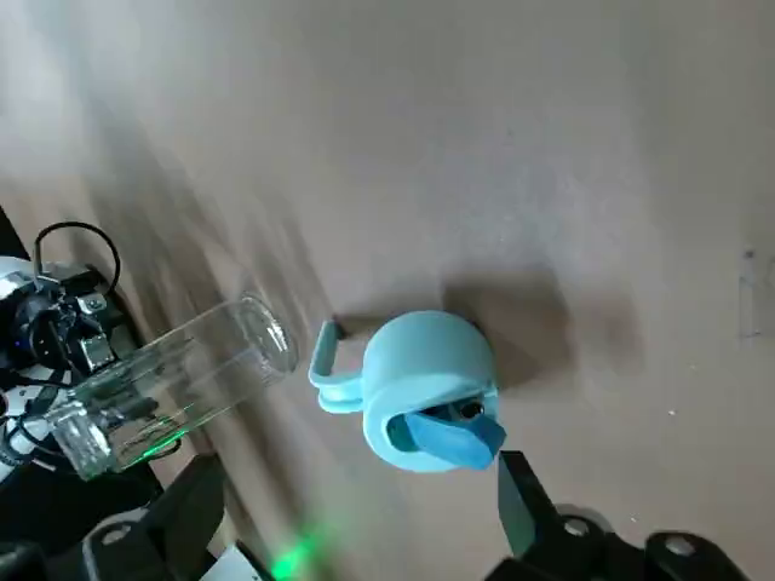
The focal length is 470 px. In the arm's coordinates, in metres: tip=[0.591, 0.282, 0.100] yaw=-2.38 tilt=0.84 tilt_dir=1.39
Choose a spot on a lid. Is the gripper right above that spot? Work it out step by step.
Lid: at (426, 391)
Where the gripper would land: (457, 373)
Offset right in the image: about -0.008 m
Offset up in the image: about -0.007 m
Image right, in the arm's axes = (cos(yaw), sin(yaw)) = (cos(-2.38), sin(-2.38)) = (-0.724, -0.690)
Image up, in the arm's axes = (-sin(yaw), cos(yaw)) = (0.690, -0.724)
Move = offset right * image right + offset up * image up = -0.008 * (-0.724, -0.690) + (-0.007) * (0.690, -0.724) = (0.001, 0.011) m
Target = tip + move = (0.591, 0.282) + (0.001, 0.011) = (0.592, 0.293) m
Distance to move = sqrt(0.001^2 + 0.011^2) = 0.011 m
Lined up (within 0.02 m)? 0.011 < 0.02, so yes
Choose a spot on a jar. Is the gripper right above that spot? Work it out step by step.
Jar: at (182, 375)
Where the gripper would land: (457, 373)
Offset right in the image: about -0.198 m
Offset up in the image: about -0.095 m
Image right, in the arm's axes = (cos(yaw), sin(yaw)) = (cos(-2.38), sin(-2.38)) = (-0.724, -0.690)
Image up, in the arm's axes = (-sin(yaw), cos(yaw)) = (0.690, -0.724)
Move = offset right * image right + offset up * image up = -0.198 * (-0.724, -0.690) + (-0.095) * (0.690, -0.724) = (0.078, 0.205) m
Target = tip + move = (0.591, 0.282) + (0.078, 0.205) = (0.669, 0.487) m
Distance to move = sqrt(0.078^2 + 0.205^2) = 0.219 m
Lined up (within 0.02 m)? 0.219 >= 0.02, so no
